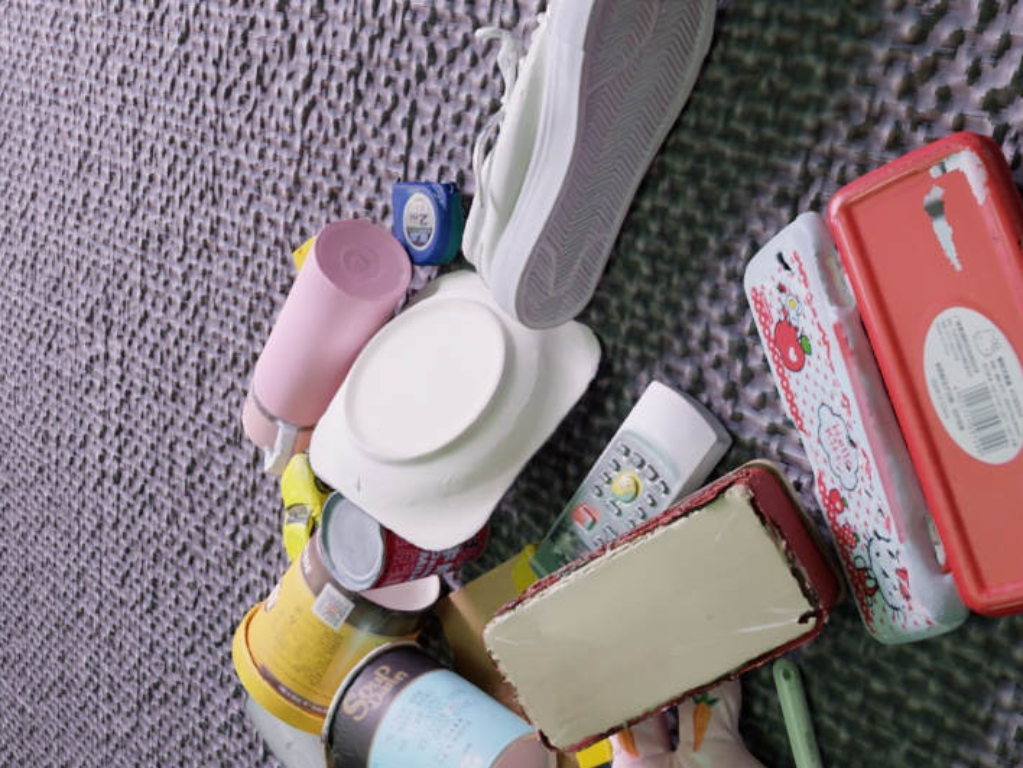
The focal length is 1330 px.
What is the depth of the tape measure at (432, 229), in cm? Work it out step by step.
Opposite edges: (428, 181), (428, 266)
Real size parallel to the image plane ≈ 5.3 cm
Size in pixels = 266 - 181 = 85 px
Depth = focal length · real size / size in pixels = 1330 · 5.3 / 85 = 82.9 cm
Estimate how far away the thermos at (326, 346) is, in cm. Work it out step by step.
Opposite edges: (377, 224), (267, 472)
Real size parallel to the image plane ≈ 18.3 cm
Size in pixels = √((377 - 267)² + (472 - 224)²) = 271 px
Depth = focal length · real size / size in pixels = 1330 · 18.3 / 271 = 89.8 cm
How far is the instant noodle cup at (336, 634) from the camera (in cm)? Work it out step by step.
Opposite edges: (437, 578), (305, 733)
Real size parallel to the image plane ≈ 13.9 cm
Size in pixels = √((437 - 305)² + (733 - 578)²) = 204 px
Depth = focal length · real size / size in pixels = 1330 · 13.9 / 204 = 90.6 cm
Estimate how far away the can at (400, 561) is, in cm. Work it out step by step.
Opposite edges: (321, 516), (481, 552)
Real size parallel to the image plane ≈ 10.5 cm
Size in pixels = √((481 - 321)² + (552 - 516)²) = 164 px
Depth = focal length · real size / size in pixels = 1330 · 10.5 / 164 = 85.2 cm
